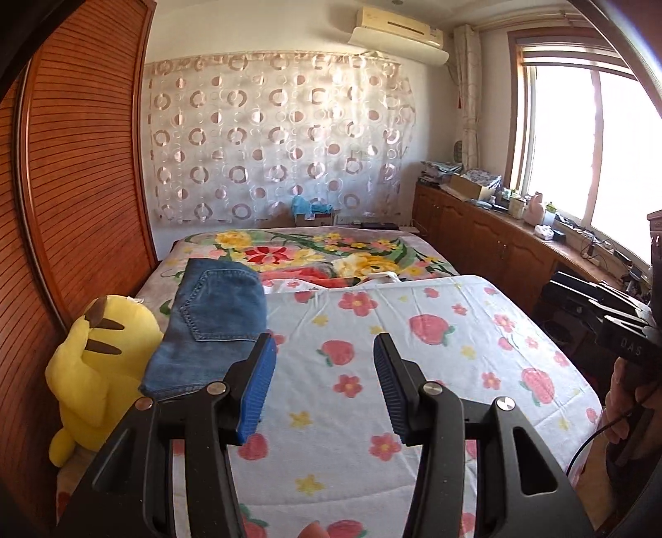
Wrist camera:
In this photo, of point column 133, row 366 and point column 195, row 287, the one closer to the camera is point column 195, row 287.
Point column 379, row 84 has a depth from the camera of 1582 millimetres.
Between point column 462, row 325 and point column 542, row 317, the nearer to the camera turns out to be point column 462, row 325.
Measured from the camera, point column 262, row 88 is 1459 millimetres away.
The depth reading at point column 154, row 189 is 1639 millimetres.
